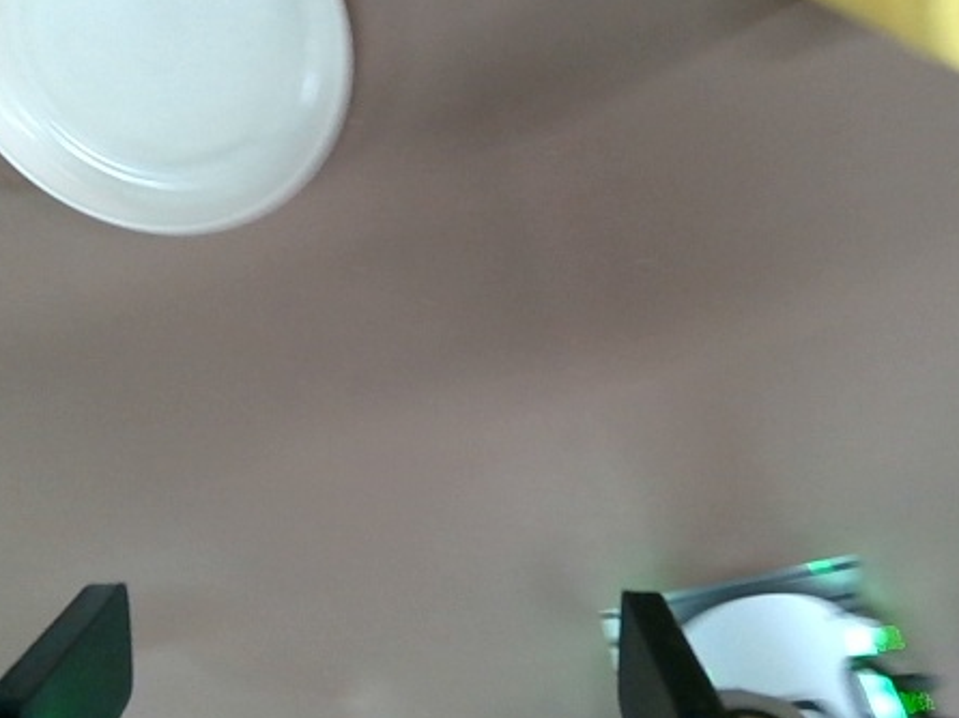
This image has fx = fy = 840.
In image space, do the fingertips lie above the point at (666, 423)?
no

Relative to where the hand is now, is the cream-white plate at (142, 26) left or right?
left

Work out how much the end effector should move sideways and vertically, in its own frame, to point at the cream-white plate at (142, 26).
135 millimetres left; 169 millimetres up

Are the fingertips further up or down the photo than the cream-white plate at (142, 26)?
down

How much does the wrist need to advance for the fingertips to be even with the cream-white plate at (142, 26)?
278 millimetres

